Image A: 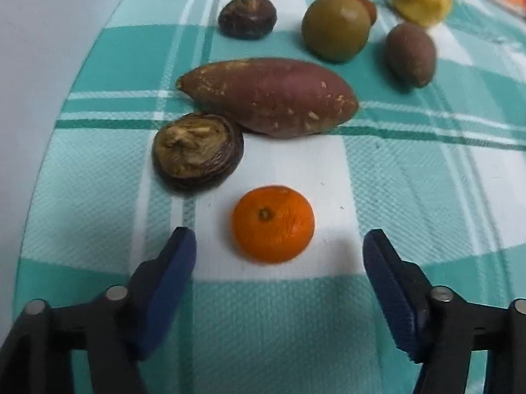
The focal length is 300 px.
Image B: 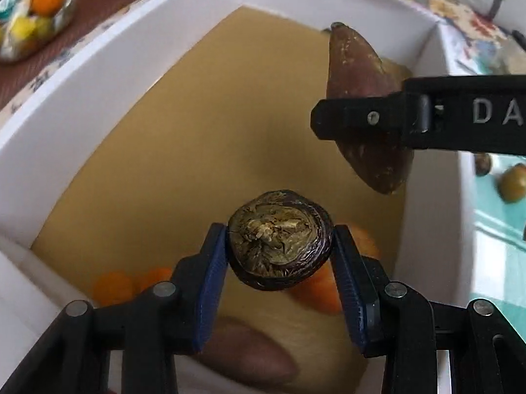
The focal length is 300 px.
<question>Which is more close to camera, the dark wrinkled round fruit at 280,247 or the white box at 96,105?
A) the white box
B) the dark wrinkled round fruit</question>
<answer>B)</answer>
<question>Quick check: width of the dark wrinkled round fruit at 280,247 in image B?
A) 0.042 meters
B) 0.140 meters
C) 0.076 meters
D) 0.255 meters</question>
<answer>A)</answer>
